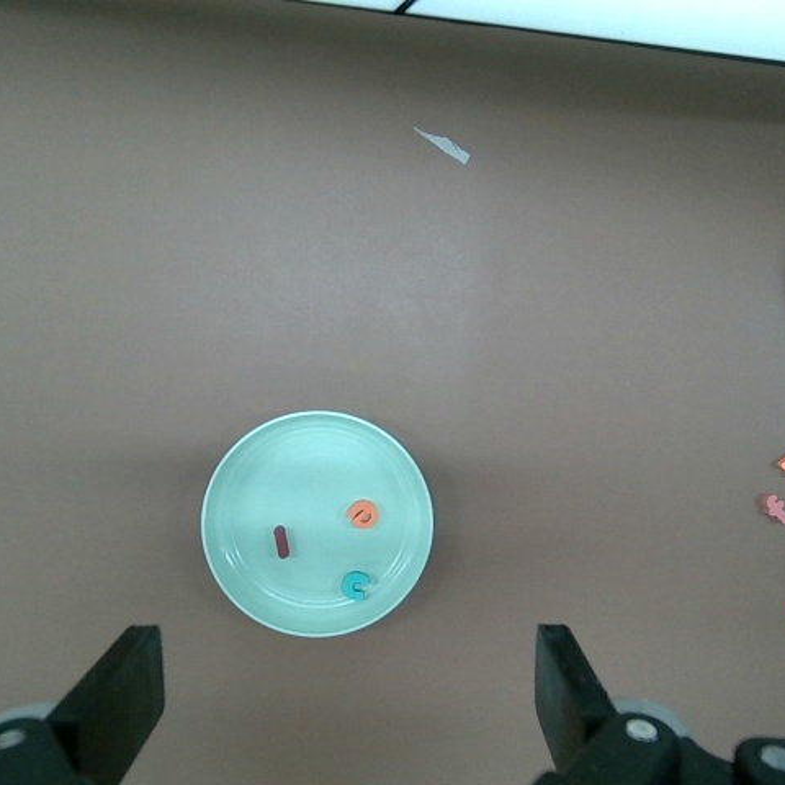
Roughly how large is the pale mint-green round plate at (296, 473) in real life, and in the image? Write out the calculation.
Physical size ~ 19.8 cm
Opposite edges: (201, 524), (432, 524)
Size in pixels = 432 - 201 = 231 px
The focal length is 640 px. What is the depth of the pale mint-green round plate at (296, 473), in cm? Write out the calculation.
Distance from the camera = focal length * physical size / size in pixels = 640 * 19.8 / 231 = 54.9 cm
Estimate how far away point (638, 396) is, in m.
0.581
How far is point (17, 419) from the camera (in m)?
0.545
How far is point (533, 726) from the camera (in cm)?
59.6
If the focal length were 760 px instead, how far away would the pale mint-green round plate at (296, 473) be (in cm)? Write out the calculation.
Distance from the camera = focal length * physical size / size in pixels = 760 * 19.8 / 231 = 65.1 cm
